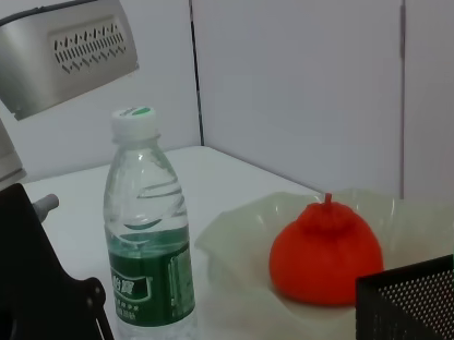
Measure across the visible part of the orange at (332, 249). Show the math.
Actual size ≈ 8.6 cm
Edge pixels: (290, 300), (361, 216)
Size in the image = √((361 - 290)² + (300 - 216)²) = 110 px
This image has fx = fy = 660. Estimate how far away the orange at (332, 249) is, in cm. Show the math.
Distance from the camera = focal length × actual size / size in the image = 660 × 8.6 / 110 = 51.6 cm
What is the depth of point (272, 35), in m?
0.779
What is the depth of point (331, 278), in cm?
50.0
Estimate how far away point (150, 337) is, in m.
0.466
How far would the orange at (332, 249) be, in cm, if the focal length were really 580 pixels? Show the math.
Distance from the camera = focal length × actual size / size in the image = 580 × 8.6 / 110 = 45.3 cm
